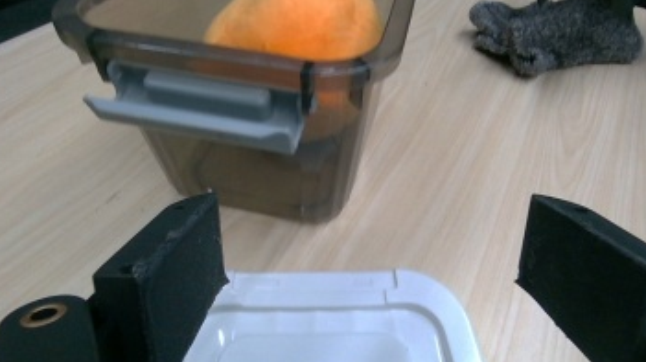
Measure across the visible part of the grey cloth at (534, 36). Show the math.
Actual size ≈ 16.4 cm
Edges: (476, 42), (637, 27)
Size in pixels = √((637 − 476)² + (42 − 27)²) = 162 px
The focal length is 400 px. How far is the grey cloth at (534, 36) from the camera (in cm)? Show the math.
Depth = focal length × actual size / size in pixels = 400 × 16.4 / 162 = 40.5 cm
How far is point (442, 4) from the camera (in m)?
0.502
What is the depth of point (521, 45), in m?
0.375
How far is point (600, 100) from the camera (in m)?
0.379
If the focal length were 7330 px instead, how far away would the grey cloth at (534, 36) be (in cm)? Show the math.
Depth = focal length × actual size / size in pixels = 7330 × 16.4 / 162 = 742.0 cm
